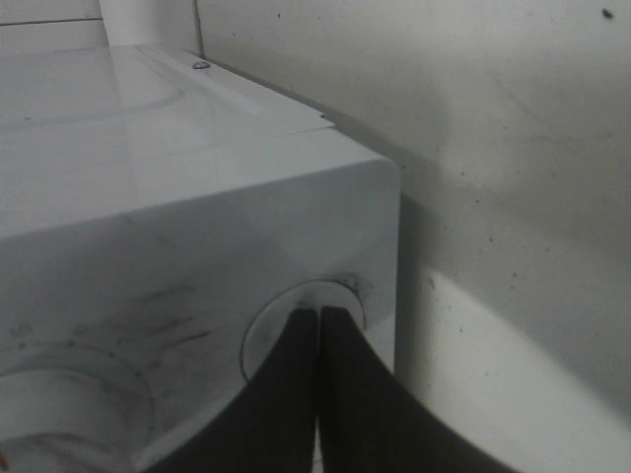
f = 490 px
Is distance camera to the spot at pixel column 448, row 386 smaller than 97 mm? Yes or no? No
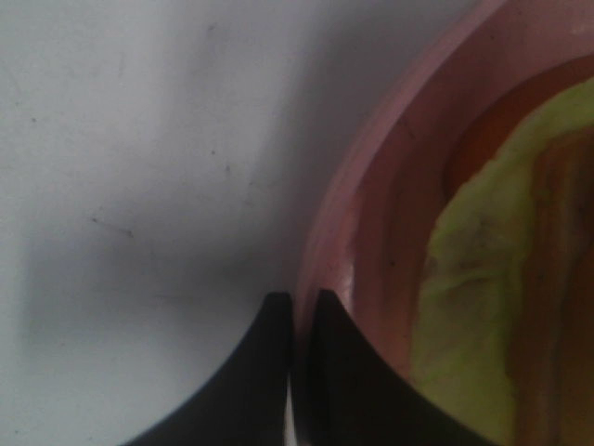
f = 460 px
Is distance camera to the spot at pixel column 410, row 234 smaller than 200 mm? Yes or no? Yes
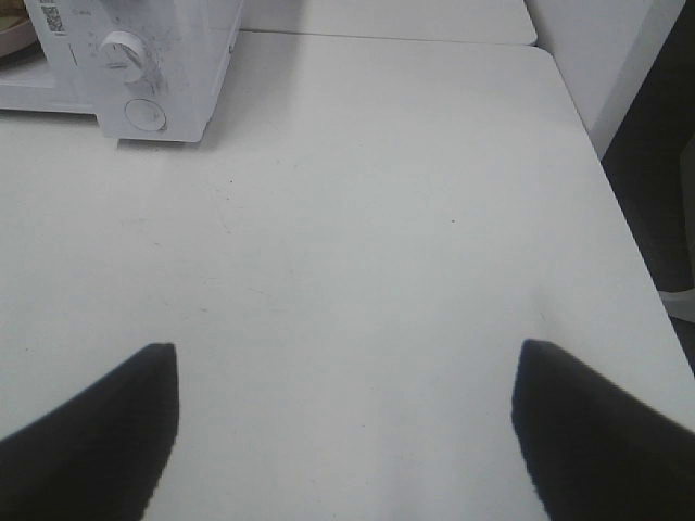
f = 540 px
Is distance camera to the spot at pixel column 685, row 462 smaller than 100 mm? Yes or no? Yes
